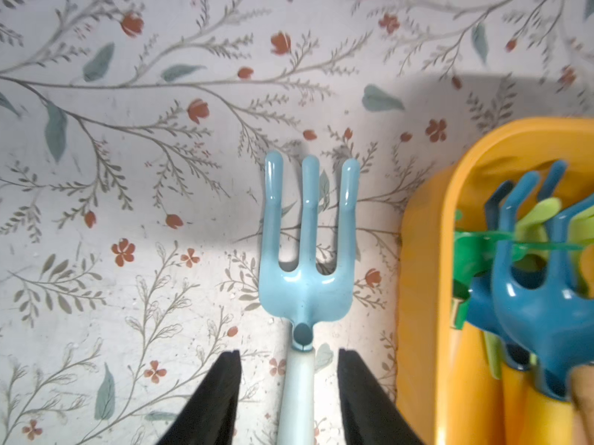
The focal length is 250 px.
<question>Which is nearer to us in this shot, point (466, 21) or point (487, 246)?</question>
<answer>point (487, 246)</answer>
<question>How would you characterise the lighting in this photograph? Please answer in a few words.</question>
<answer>Bright, with soft shadows</answer>
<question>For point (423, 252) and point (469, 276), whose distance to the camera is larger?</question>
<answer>point (469, 276)</answer>
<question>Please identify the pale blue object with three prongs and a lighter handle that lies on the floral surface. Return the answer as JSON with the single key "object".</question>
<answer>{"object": "toy hand rake"}</answer>
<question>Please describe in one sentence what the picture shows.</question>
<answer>A pale blue three-pronged toy hand rake lies on a white surface with a floral pattern, beside a yellow container of blue, green and yellow items, with dark gripper fingers visible at the bottom edge.</answer>
